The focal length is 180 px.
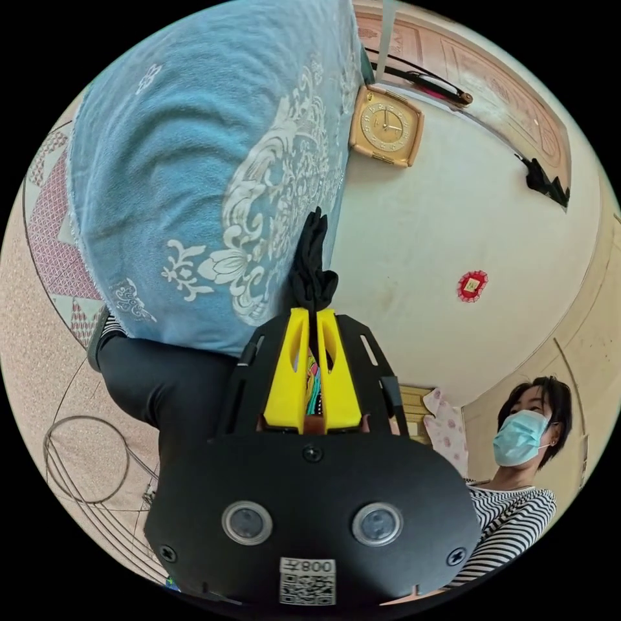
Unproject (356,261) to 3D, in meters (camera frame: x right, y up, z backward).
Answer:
(0.300, 0.370, -1.185)

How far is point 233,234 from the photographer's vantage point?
0.395 ft

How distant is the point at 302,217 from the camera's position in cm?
30.0

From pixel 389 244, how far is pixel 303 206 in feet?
3.161

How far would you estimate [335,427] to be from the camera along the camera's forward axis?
0.061 metres

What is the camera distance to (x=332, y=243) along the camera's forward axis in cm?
103.2

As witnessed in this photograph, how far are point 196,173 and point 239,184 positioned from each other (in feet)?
0.100

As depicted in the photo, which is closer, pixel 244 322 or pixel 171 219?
pixel 171 219

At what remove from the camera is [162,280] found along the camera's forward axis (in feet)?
0.420

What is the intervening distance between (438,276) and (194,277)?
1.424m

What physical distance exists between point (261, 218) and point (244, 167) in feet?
0.159

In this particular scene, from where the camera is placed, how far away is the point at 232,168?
0.088m

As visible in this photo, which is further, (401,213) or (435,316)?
(435,316)

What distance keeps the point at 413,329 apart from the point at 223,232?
1686 mm

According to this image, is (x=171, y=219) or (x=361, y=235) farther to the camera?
(x=361, y=235)

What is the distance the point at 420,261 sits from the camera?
1074 mm

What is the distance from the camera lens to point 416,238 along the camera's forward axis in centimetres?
98.4

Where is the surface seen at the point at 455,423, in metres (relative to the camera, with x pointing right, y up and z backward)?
(1.856, -1.406, -1.667)

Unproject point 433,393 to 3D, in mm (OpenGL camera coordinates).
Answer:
(1610, -1040, -1966)

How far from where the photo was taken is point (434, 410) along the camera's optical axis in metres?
1.791

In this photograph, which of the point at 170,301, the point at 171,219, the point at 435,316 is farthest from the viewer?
the point at 435,316

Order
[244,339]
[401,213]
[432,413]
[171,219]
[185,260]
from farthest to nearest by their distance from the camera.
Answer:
1. [432,413]
2. [401,213]
3. [244,339]
4. [185,260]
5. [171,219]

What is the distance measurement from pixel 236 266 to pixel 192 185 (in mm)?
72
